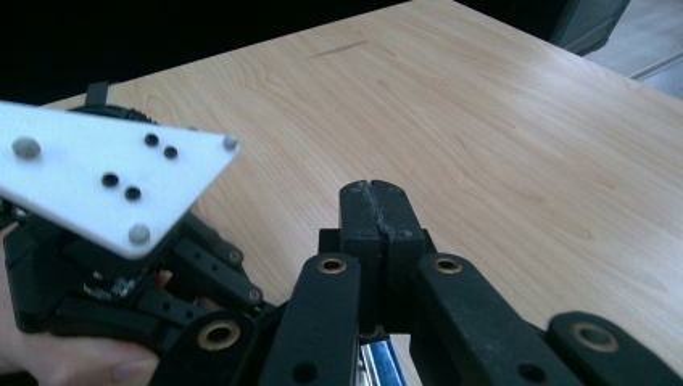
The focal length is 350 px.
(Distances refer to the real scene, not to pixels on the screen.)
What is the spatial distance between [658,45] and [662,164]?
2083mm

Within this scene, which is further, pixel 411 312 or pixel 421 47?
pixel 421 47

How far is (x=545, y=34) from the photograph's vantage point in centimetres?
134.9

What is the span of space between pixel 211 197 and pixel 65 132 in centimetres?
18.5

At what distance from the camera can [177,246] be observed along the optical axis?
0.167 meters

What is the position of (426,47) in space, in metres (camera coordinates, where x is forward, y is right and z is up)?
(0.457, 0.112, 0.190)

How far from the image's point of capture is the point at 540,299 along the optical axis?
0.746ft

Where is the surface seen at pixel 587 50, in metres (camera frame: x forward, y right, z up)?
(1.685, 1.196, 0.691)

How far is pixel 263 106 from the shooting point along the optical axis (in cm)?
36.9

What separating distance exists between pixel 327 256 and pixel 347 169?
0.236 meters

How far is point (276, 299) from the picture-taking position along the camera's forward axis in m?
0.229

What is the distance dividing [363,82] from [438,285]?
36.2 centimetres

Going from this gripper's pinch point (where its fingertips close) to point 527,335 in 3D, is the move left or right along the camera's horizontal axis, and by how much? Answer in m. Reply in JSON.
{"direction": "right", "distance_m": 0.020}

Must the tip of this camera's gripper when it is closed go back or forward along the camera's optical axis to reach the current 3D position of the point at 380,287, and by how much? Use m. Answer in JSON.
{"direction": "back", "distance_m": 0.031}

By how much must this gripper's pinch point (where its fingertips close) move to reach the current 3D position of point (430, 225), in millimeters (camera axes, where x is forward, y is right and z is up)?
(154, 60, -19)

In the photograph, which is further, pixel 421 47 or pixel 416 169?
pixel 421 47

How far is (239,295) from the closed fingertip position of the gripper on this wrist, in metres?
0.097

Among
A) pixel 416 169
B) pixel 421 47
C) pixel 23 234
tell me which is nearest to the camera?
pixel 23 234

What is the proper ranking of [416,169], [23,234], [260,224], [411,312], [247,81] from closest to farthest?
1. [411,312]
2. [23,234]
3. [260,224]
4. [416,169]
5. [247,81]

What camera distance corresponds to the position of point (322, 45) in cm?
45.9

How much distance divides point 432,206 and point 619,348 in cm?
23.0

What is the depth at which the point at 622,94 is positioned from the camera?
385 mm

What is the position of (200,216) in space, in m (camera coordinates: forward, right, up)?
(0.273, -0.110, -0.019)

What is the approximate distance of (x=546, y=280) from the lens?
23.7 centimetres

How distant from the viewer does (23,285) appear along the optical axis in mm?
127

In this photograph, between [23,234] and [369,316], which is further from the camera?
[23,234]

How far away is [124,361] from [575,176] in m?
0.342
